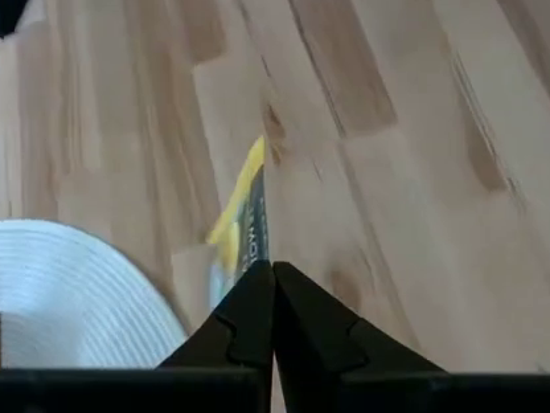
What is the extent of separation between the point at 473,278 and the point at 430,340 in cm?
4.4

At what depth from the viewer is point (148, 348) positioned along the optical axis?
0.279 metres

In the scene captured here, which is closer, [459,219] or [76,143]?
[459,219]

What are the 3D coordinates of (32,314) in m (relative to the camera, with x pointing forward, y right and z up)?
(0.303, -0.181, -0.080)

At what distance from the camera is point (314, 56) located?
12.49 inches

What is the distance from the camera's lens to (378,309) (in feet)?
0.857

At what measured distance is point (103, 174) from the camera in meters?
0.325

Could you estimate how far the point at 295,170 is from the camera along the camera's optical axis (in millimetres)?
296

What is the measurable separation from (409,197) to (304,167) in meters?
0.070

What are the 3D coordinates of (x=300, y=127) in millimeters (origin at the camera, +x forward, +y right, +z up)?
(304, 17, 55)

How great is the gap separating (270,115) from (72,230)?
17.4 cm

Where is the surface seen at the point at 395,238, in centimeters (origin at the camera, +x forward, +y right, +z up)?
(27.1, 7.4, -2.0)

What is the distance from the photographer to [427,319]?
255mm

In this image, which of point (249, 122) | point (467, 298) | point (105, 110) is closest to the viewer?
point (467, 298)

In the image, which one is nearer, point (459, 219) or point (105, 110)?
point (459, 219)

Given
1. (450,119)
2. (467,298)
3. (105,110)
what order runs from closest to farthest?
1. (467,298)
2. (450,119)
3. (105,110)

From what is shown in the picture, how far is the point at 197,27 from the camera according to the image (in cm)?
34.7

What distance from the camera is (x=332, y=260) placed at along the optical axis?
0.274 metres

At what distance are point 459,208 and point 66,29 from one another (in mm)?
358

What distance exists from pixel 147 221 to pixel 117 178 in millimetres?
46

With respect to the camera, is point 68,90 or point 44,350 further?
point 68,90

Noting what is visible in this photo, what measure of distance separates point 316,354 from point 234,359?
0.046ft

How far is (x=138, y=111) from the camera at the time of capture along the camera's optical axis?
33.5cm
